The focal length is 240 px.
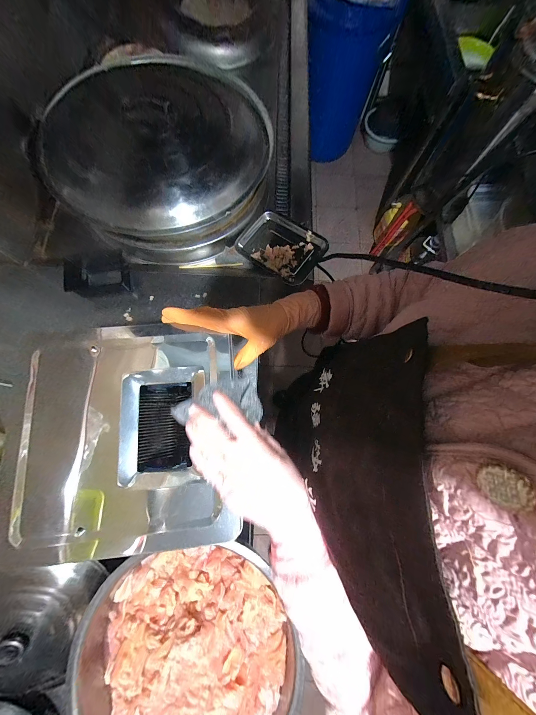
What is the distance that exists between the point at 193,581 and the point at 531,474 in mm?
557

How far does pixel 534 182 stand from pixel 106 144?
1.438 meters

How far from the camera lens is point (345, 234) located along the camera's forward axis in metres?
2.063

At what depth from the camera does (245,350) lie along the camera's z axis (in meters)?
0.339

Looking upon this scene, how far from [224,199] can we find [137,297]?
0.358 m

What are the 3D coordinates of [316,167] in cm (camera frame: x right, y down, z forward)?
(43.5, -170.1, 213.6)

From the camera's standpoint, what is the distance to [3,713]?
0.426 metres

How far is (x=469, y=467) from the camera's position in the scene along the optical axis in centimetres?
12.5

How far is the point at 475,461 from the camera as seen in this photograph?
0.124m

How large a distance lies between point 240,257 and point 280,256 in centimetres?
12.6

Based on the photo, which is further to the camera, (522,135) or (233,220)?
(522,135)

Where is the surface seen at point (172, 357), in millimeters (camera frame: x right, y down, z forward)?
(-131, 0, 327)

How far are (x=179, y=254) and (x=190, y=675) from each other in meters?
0.908

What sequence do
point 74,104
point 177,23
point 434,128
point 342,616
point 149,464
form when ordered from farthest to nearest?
1. point 434,128
2. point 177,23
3. point 74,104
4. point 149,464
5. point 342,616

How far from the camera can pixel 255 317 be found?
1.081ft

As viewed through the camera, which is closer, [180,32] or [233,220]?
[233,220]

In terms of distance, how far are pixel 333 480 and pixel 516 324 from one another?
0.182 m

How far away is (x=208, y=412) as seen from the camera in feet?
0.952

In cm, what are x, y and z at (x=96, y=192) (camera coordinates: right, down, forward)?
(-43.6, -41.8, 60.6)

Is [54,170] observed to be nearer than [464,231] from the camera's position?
Yes

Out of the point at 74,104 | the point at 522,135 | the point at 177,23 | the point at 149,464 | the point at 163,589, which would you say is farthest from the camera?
the point at 177,23

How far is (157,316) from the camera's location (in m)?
0.665

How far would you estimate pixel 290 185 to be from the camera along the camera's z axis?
0.907 m
